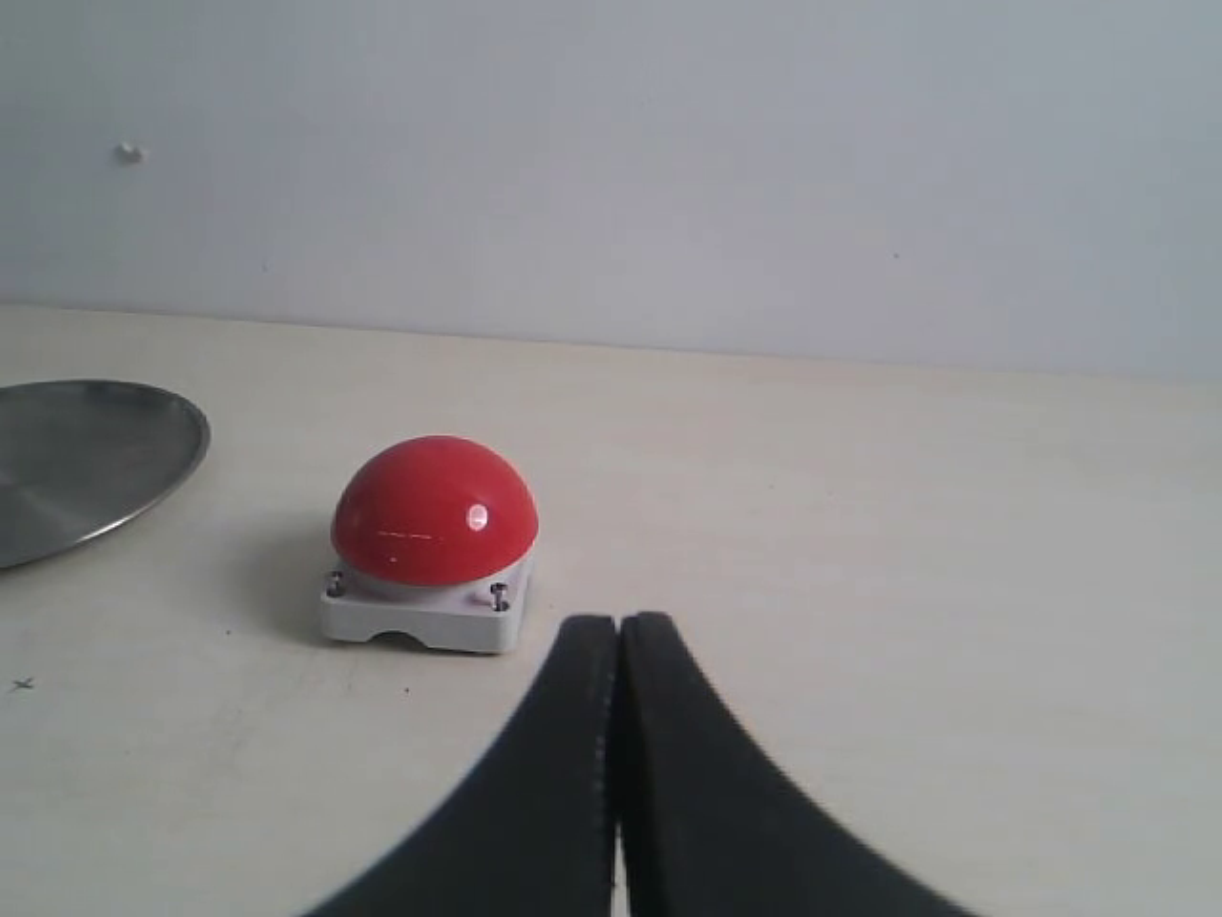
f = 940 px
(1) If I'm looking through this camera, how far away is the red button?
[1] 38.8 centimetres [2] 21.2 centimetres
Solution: 1
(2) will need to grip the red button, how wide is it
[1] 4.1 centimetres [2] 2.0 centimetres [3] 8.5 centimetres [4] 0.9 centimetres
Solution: 3
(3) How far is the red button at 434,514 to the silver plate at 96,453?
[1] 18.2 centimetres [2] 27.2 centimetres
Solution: 2
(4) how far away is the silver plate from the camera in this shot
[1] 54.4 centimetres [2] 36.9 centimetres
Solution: 1
